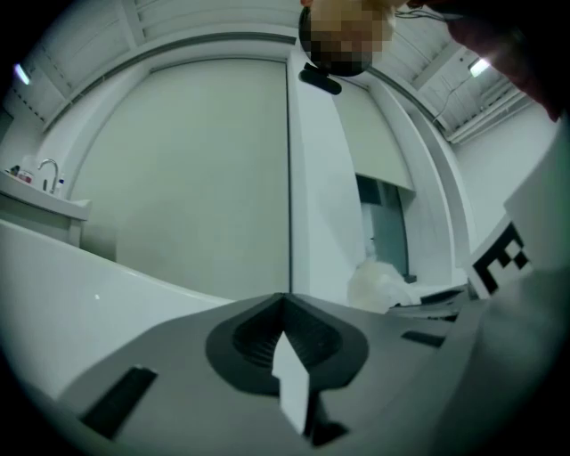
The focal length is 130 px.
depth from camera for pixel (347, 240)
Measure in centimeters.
Approximately 40.5 centimeters.

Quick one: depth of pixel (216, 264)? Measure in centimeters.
Approximately 45.2 centimeters.

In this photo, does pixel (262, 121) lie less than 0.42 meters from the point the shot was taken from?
No.

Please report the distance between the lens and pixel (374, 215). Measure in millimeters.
Approximately 1222 millimeters.

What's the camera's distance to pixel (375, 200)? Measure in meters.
Approximately 1.048 meters.

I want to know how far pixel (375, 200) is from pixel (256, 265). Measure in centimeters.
Approximately 113.0 centimeters.

